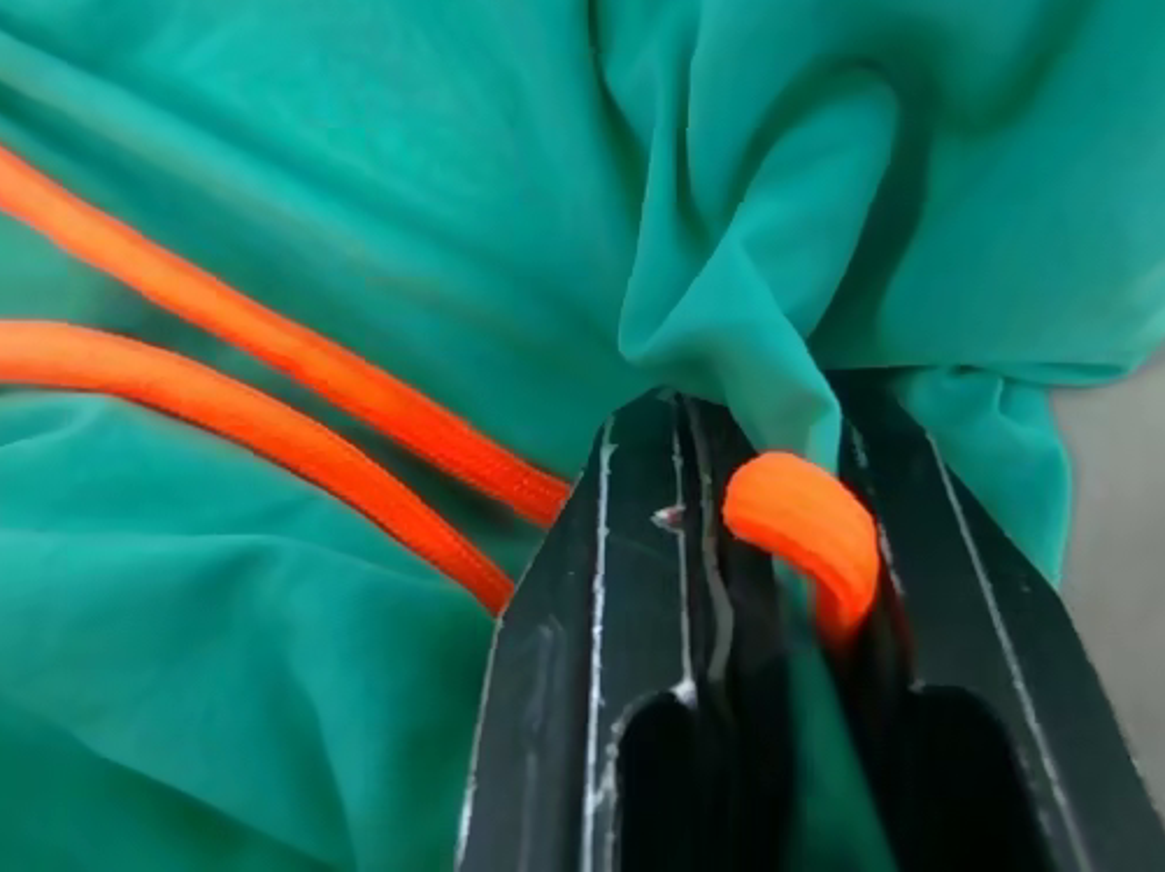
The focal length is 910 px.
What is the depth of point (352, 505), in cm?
8.7
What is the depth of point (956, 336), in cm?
8.1
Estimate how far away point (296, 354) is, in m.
0.091
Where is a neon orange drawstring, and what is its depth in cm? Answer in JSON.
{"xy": [789, 505], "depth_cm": 6.4}
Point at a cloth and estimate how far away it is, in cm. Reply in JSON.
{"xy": [582, 82], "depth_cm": 8.9}
